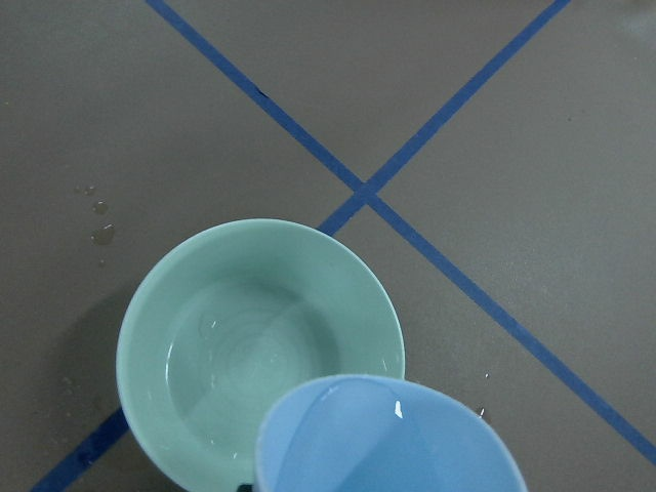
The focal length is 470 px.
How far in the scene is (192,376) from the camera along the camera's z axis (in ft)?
0.732

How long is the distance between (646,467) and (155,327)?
284mm

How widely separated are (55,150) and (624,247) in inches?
14.65

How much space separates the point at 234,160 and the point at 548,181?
0.225 m

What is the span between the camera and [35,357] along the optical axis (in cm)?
21.3

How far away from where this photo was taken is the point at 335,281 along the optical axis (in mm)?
234

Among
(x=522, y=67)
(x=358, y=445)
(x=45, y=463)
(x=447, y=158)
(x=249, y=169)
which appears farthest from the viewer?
(x=522, y=67)

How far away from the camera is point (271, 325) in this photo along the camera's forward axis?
0.242 metres

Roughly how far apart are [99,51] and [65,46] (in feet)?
0.064

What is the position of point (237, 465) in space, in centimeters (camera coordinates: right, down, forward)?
(-4.1, 9.9, 21.1)

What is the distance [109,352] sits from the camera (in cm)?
22.2

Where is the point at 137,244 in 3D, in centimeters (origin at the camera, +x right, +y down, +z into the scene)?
(-9.9, 0.0, 24.6)

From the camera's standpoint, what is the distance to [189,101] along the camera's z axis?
0.289 m

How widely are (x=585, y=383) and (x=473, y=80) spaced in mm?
229

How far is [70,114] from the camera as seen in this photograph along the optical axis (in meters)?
0.265

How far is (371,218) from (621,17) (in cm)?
36.9

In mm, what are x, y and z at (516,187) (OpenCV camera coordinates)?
(132, -40, 332)

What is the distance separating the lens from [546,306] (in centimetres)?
29.8

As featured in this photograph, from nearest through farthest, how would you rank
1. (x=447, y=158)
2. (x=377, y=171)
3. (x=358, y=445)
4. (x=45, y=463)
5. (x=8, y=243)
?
(x=358, y=445) < (x=45, y=463) < (x=8, y=243) < (x=377, y=171) < (x=447, y=158)

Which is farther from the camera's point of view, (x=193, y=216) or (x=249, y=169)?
(x=249, y=169)

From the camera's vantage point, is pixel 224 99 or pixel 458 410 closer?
pixel 458 410

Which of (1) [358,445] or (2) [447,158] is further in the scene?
(2) [447,158]

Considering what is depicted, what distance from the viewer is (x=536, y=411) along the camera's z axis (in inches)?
10.55
